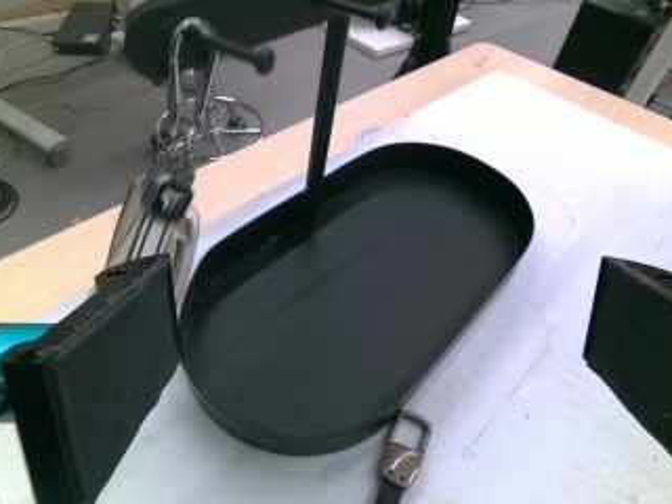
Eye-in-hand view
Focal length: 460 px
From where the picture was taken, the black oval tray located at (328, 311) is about 30.7 centimetres away.
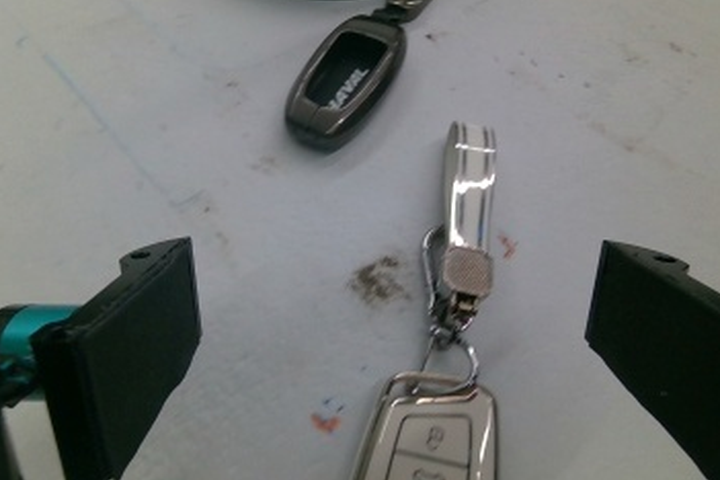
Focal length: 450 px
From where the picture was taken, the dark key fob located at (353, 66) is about 20.9 centimetres away.
